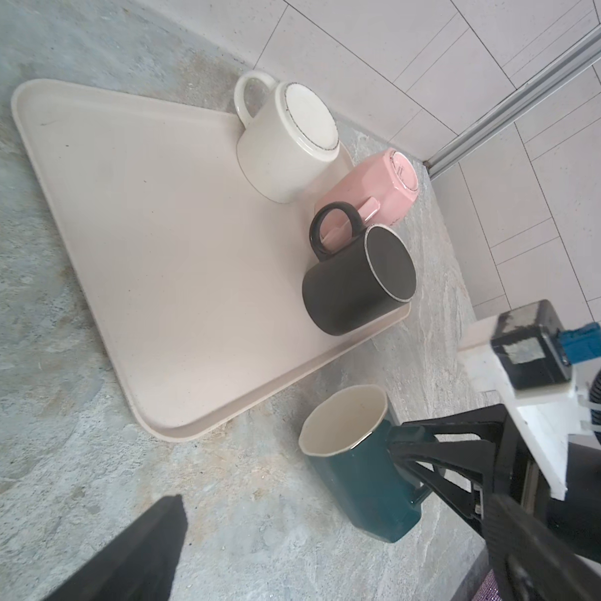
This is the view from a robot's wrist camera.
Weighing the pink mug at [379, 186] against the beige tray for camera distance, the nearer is the beige tray.
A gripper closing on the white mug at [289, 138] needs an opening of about 12.0 cm.
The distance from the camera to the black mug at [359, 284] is 31.2 cm.
